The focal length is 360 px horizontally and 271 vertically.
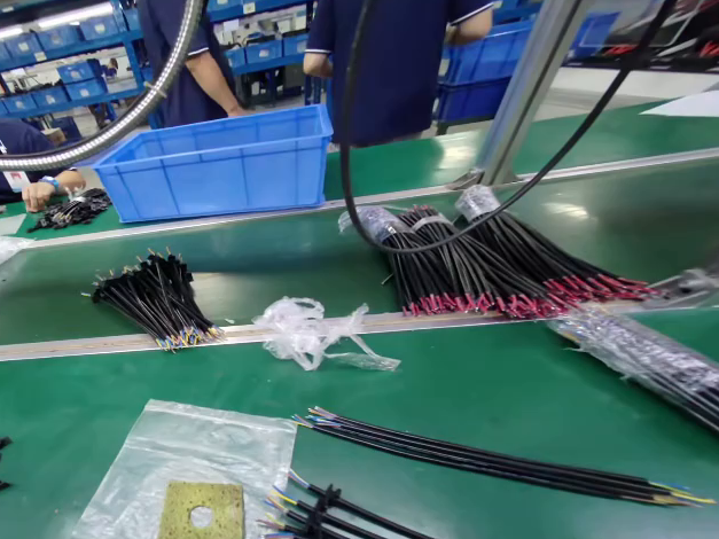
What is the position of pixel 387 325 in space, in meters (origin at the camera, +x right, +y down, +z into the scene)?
(0.033, 0.093, 0.497)

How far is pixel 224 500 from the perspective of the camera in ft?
0.815

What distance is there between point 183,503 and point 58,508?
0.120m

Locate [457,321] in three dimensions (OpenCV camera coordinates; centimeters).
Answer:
(11.0, 8.8, 52.3)

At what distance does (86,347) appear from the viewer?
385 millimetres

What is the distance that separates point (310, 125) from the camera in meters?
0.985

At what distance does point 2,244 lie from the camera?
2.035 feet

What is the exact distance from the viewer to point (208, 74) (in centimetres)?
148.2

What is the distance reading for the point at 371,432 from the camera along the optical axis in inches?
13.42

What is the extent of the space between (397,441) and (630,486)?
0.504 ft

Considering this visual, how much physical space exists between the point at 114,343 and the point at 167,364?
0.093 meters

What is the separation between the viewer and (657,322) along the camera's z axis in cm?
53.8

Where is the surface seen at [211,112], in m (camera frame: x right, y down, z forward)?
(-0.625, -0.908, 1.646)

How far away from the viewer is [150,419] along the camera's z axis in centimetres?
30.5

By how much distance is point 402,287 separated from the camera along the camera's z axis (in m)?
0.560

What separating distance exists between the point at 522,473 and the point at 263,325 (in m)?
0.292
